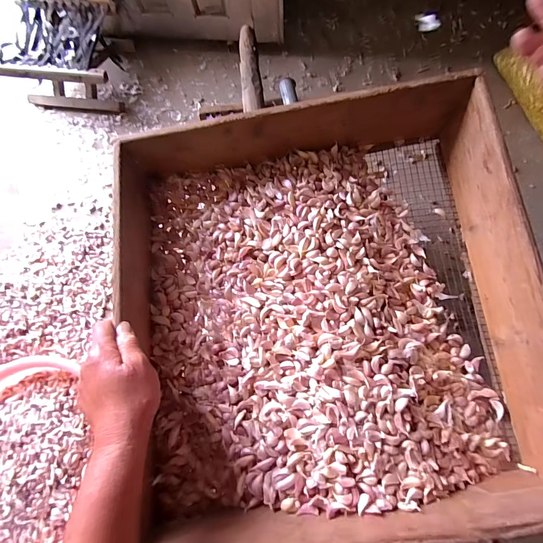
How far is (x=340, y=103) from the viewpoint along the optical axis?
0.417 meters

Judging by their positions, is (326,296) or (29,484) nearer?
(326,296)

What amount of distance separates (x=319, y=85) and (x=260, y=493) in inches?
37.20

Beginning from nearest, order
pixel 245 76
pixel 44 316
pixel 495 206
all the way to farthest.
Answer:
pixel 495 206 < pixel 245 76 < pixel 44 316

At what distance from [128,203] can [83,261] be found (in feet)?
1.610

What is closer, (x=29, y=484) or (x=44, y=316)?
(x=29, y=484)

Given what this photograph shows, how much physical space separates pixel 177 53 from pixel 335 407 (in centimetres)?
104.8

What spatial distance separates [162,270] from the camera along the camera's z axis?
1.576 feet

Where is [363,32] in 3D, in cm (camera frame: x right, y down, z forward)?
(26.9, -70.4, 92.9)

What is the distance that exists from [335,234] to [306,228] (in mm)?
40

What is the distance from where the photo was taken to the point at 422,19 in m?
0.307

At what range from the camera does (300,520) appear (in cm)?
38.3

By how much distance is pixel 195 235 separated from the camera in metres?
0.503

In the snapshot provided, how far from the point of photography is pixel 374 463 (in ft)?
1.255

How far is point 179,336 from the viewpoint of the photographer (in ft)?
1.523

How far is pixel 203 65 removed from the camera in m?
0.945

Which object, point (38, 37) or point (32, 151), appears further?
point (32, 151)

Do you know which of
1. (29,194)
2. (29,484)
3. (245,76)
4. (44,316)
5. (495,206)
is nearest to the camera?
(495,206)

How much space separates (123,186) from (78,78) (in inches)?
23.55

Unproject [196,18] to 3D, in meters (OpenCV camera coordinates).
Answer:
(-0.202, -0.686, 0.853)

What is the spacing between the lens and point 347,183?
0.475 metres

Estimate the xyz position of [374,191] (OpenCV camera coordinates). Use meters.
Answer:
(0.151, -0.117, 0.477)

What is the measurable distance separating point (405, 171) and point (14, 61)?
3.403 feet
